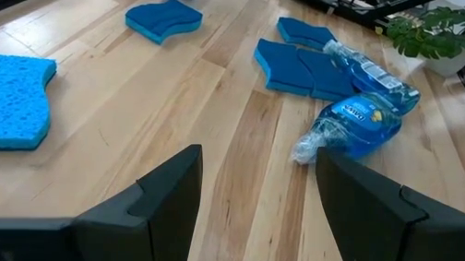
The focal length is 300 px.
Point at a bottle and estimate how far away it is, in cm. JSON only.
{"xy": [372, 79], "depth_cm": 43.8}
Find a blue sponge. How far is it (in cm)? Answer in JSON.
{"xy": [1, 119], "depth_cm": 23.7}
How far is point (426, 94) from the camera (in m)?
0.538
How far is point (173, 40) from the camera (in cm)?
42.7
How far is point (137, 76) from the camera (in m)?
0.350
